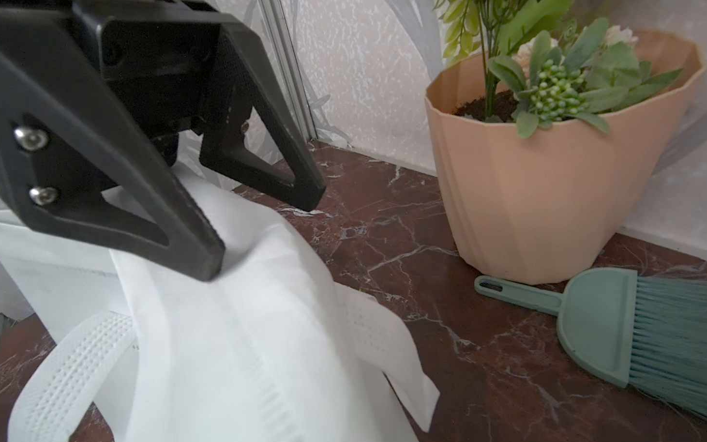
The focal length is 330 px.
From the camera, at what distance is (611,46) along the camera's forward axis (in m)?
0.261

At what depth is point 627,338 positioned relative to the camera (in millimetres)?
297

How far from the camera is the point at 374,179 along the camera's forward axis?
1.972 ft

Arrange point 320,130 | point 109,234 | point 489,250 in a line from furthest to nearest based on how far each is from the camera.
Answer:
point 320,130 > point 489,250 > point 109,234

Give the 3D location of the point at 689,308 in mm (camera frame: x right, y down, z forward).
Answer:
(289, 72, 306)

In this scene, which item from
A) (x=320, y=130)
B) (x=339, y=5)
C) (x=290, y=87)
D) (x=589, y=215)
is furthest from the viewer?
(x=320, y=130)

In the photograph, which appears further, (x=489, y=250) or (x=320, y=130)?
(x=320, y=130)

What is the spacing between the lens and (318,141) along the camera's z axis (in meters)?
0.791

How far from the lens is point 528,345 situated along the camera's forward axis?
1.040 feet

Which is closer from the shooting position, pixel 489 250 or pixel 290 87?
pixel 489 250

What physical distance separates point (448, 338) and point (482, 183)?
5.83 inches

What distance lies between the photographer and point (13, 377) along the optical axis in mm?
413

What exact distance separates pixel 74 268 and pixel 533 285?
39.4cm

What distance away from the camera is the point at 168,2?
0.135 m

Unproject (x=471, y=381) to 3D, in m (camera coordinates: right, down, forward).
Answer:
(0.107, 0.138, 0.301)

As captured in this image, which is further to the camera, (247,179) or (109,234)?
(247,179)

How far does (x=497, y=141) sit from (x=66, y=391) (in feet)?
0.953

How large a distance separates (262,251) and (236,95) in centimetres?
8.5

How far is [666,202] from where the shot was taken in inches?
15.27

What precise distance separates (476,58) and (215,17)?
329 millimetres

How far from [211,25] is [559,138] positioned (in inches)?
9.07

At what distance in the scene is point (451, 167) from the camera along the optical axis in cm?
32.0

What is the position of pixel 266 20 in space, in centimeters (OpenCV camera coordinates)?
(-18.9, -39.4, 71.1)
